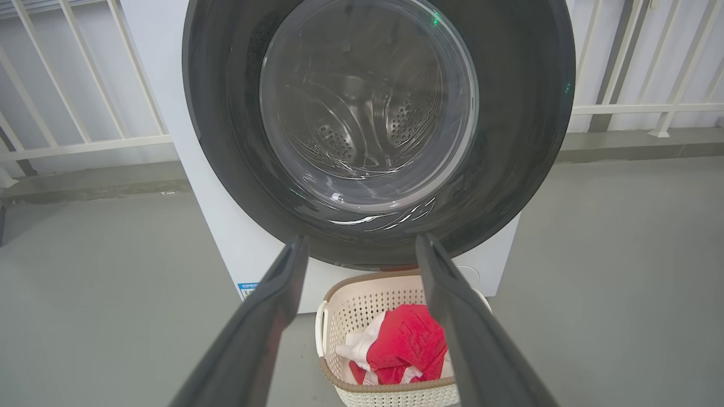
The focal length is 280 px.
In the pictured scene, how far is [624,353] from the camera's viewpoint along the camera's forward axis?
0.565 meters

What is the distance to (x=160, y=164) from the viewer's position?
4.683 ft

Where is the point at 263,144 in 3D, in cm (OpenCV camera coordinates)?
(-16.3, -12.1, 44.6)

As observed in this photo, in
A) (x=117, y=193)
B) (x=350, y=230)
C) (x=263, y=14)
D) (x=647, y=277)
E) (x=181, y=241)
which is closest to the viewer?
(x=263, y=14)

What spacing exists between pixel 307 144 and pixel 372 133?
0.376ft

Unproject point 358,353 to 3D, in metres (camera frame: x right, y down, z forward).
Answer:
(-0.010, 0.254, 0.519)

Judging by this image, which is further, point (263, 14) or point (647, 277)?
point (647, 277)

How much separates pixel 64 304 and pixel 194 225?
18.01 inches

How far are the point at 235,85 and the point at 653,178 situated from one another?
67.23 inches

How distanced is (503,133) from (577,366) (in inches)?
20.05

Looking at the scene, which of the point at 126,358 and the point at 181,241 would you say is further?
the point at 181,241

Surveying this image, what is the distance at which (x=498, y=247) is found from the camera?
0.594 meters

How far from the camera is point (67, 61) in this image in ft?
3.529

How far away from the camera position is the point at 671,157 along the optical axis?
1354 mm

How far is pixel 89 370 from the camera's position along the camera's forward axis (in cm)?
60.6

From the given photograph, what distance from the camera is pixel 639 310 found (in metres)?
0.652

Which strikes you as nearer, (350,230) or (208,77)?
(208,77)

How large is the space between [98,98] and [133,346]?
3.835 feet

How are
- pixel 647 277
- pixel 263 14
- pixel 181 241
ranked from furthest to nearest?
pixel 181 241
pixel 647 277
pixel 263 14

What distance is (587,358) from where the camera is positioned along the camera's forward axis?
1.849ft

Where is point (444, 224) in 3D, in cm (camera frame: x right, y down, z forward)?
(14.2, 1.0, 49.0)

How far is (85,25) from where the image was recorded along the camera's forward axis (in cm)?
101.5

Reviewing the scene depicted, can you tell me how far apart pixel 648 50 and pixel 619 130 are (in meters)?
0.414
